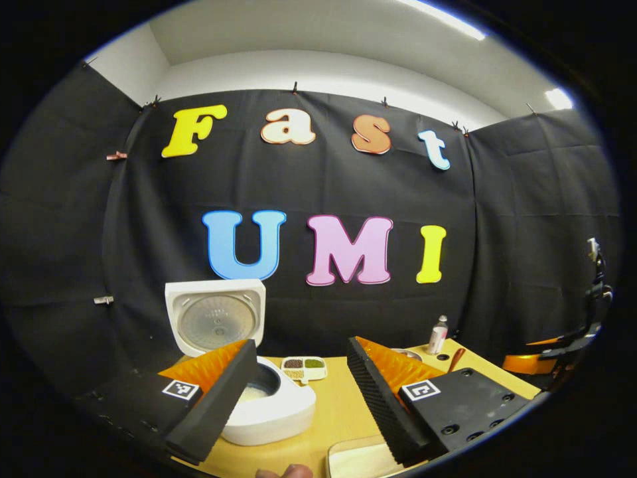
Q1. How far from the camera would you say the surface at (462, 177) is?
A1. 37.2 inches or so.

Q2. Estimate the distance from the camera to the surface at (176, 380).
A2. The surface at (176, 380) sits about 2.4 inches away.

Q3. Camera distance of the surface at (230, 351)?
A3. Around 4.5 inches.

Q4. Which one's further back, the surface at (351, 376) or the surface at (457, 300)?
A4. My answer is the surface at (457, 300).

Q5. Estimate how far the surface at (457, 300) lies from the surface at (351, 376) in the physical scene.
A5. Just about 28.8 inches.

Q6. The surface at (411, 290) closer than 25 inches to the lens?
A6. no

Q7. distance camera the surface at (245, 138)
A7. It's 30.8 inches away.

